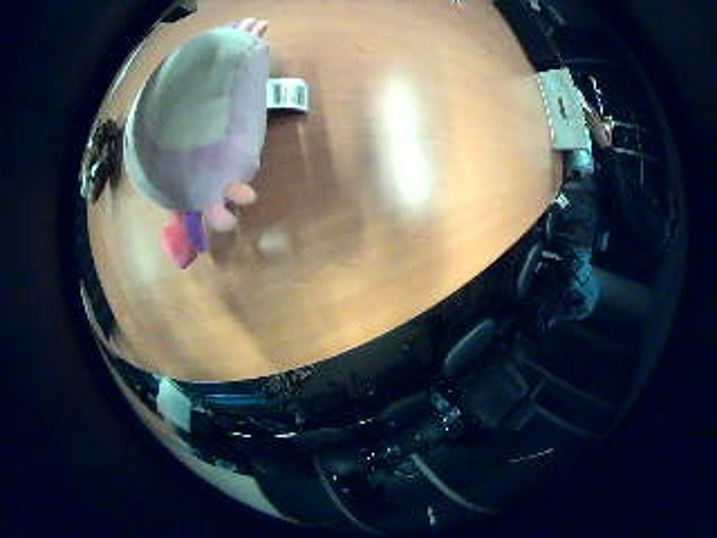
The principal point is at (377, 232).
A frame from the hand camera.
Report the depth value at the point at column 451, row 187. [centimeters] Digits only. 20.6
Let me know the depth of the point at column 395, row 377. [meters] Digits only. 1.373
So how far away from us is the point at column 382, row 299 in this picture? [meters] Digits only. 0.197
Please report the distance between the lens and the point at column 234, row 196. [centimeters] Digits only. 6.9
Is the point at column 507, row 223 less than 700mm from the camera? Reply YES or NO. YES
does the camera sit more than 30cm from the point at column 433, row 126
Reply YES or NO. NO
